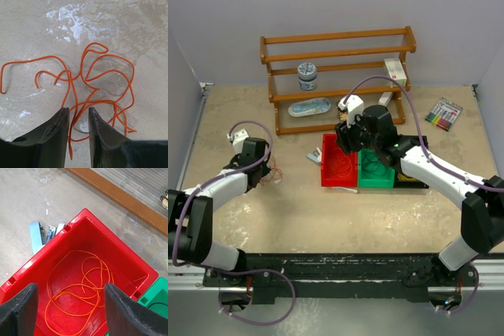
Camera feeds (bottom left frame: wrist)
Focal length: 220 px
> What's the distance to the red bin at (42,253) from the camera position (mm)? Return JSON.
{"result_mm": 252}
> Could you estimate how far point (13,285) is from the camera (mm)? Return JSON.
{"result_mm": 245}
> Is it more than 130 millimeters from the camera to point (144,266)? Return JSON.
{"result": true}
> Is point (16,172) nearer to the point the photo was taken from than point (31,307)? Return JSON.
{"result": false}
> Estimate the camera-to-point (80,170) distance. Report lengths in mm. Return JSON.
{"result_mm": 343}
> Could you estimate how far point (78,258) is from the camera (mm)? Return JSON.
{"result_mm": 328}
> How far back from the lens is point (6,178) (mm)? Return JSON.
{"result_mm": 363}
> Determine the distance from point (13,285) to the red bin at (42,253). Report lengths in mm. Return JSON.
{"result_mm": 50}
